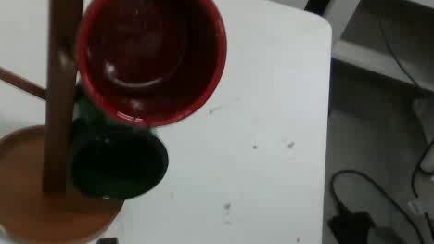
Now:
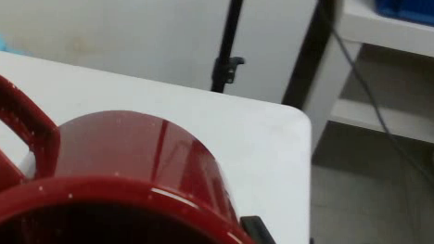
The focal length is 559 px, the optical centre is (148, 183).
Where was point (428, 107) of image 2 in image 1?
[415, 54]
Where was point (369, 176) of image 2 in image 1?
[356, 116]
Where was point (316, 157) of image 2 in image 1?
hidden
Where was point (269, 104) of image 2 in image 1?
[299, 13]
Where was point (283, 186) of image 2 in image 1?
[310, 71]
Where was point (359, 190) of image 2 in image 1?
[347, 127]
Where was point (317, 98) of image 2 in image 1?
hidden
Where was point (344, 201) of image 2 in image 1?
[333, 135]
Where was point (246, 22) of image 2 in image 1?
out of view
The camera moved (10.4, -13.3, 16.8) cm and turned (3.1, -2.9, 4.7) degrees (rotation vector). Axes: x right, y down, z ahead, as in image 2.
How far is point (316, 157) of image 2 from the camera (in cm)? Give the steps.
In image 1: hidden, so can't triangulate
Depth: about 138.7 cm
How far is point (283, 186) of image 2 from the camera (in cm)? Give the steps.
In image 1: (310, 71)
Lens distortion: small
Without the rotation = (310, 71) rotated by (-3.1, 2.9, -4.7) degrees = (331, 87)
Disparity in y = 87 - 186 = -99 px
Pixels from centre = 87 - 183 = -96 px
Depth = (focal length * move down - pixels from centre * move ahead) / disparity = (559 * (-13.3) - (-96) * 16.8) / (-99) = (-7434.7 - (-1612.8)) / (-99) = -5821.9 / (-99) = 58.8 cm
